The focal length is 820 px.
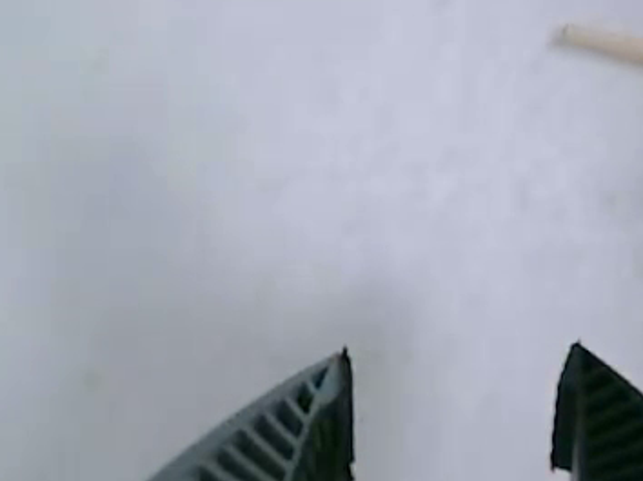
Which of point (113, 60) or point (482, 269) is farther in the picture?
point (113, 60)

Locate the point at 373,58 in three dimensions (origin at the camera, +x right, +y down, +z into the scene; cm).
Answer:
(1.5, -5.3, 23.7)

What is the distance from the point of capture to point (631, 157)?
0.206m

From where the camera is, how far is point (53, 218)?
0.784 ft

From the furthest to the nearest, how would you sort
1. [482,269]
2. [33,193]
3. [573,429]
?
1. [33,193]
2. [482,269]
3. [573,429]

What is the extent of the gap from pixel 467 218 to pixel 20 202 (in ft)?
0.419

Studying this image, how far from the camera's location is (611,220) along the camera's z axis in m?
0.201

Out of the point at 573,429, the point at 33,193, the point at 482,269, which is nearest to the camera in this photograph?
the point at 573,429

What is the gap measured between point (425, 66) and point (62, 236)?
4.42 inches

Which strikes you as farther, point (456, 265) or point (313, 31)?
point (313, 31)

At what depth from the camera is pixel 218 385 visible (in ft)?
0.682

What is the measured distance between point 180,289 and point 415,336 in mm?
64

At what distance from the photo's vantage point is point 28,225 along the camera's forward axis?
0.788 feet

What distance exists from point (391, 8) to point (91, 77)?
0.307 ft

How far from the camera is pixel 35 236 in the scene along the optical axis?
0.781 feet

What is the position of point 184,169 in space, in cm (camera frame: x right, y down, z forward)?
(-3.8, -2.0, 23.6)

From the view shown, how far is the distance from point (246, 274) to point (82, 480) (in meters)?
0.063

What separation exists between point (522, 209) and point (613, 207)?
0.023 metres

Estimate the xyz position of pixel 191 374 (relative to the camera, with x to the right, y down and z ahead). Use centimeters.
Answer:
(-3.2, 3.4, 21.1)

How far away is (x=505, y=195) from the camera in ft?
0.690

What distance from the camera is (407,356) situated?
7.86 inches

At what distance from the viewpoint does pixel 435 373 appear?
0.645 ft

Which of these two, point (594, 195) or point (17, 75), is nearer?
point (594, 195)
